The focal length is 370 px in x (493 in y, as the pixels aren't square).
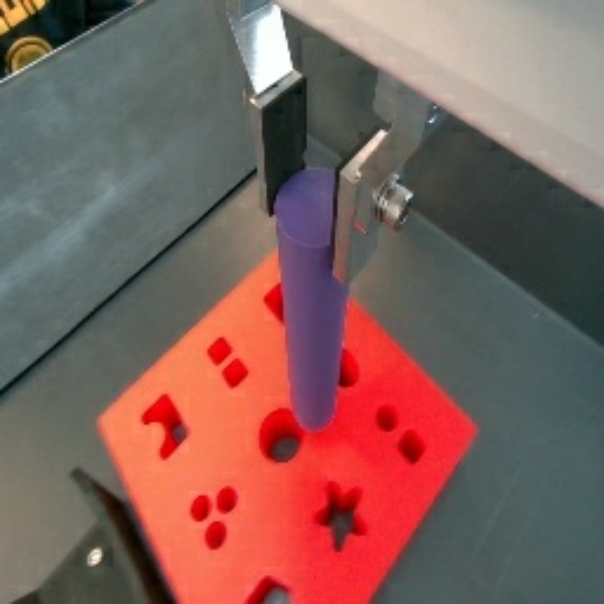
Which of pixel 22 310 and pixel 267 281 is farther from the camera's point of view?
pixel 22 310

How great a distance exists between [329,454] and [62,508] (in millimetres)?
254

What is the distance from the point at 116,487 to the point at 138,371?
0.10 m

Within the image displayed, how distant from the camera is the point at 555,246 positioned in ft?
1.20

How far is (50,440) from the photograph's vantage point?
37.8 cm

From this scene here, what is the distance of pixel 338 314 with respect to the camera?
0.17 metres

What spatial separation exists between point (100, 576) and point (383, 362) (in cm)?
27.9

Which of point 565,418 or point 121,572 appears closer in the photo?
point 121,572

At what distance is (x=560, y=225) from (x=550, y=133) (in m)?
0.37

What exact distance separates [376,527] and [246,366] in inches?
5.78

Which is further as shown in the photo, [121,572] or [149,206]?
[149,206]

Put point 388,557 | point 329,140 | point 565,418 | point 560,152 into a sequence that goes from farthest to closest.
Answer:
point 329,140 > point 565,418 > point 388,557 > point 560,152

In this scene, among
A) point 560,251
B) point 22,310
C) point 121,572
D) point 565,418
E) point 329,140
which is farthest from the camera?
point 329,140

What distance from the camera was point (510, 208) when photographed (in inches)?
15.12

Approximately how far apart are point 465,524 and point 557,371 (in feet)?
0.52

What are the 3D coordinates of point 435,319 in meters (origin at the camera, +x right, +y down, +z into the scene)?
(0.153, 0.015, 0.401)

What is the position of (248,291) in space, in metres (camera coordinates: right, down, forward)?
(-0.047, -0.008, 0.373)

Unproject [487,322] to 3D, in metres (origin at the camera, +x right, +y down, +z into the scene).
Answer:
(0.207, 0.016, 0.395)

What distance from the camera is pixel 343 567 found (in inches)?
10.15

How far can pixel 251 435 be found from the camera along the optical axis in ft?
1.00

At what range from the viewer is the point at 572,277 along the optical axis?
36.6 cm

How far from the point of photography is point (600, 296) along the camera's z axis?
13.95 inches

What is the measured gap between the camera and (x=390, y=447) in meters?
0.29
